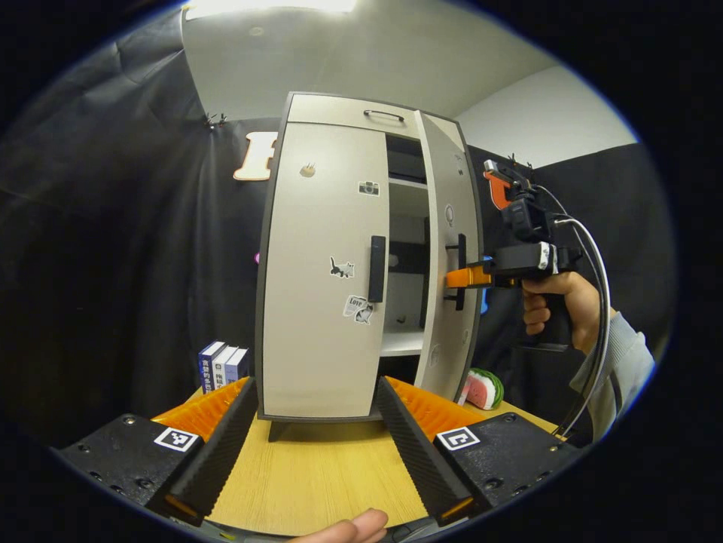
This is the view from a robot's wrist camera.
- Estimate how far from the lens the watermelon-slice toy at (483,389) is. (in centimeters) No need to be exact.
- 62 cm or so.
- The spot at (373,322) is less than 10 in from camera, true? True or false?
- false
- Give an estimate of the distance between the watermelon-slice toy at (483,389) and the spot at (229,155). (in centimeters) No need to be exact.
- I get 138 cm.
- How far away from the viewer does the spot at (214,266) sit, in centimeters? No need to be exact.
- 79 cm or so.
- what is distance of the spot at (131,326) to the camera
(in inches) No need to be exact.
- 16 in.
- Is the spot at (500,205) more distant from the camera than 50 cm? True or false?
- true
